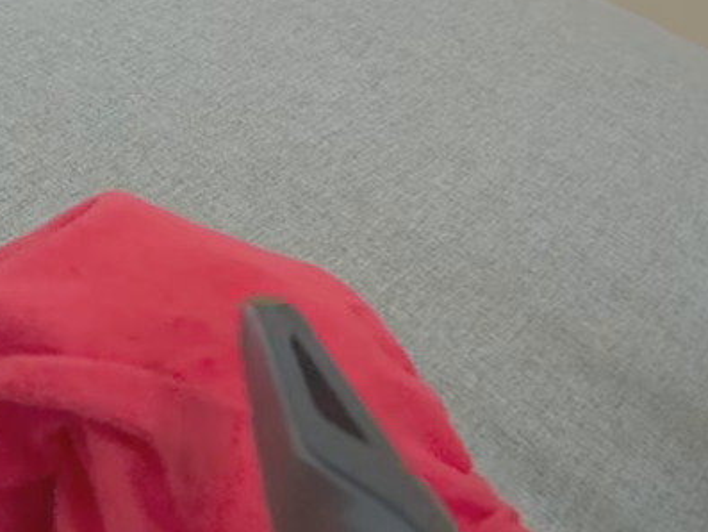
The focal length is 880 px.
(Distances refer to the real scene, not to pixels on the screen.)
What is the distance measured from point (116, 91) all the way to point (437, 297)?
13.9cm

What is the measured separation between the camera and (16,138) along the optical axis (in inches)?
11.33

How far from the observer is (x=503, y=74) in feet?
1.42

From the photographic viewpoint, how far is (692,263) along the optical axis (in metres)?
0.37

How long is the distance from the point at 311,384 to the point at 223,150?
0.23 m

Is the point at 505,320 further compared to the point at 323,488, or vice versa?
the point at 505,320

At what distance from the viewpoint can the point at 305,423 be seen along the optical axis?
87 mm

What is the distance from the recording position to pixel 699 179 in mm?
421

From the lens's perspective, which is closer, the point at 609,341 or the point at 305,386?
the point at 305,386

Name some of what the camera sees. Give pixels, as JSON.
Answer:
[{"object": "garment", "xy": [77, 511]}]

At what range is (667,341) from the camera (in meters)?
0.33

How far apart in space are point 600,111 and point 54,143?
25.4cm

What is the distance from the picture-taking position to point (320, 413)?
3.51 inches

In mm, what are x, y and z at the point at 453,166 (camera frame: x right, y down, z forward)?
(35, -38, 360)

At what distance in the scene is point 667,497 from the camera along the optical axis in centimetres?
28.4

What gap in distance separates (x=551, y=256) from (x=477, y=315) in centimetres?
5.1

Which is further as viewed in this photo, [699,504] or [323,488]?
[699,504]

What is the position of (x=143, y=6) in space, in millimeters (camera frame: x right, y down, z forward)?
(-92, -118, 386)
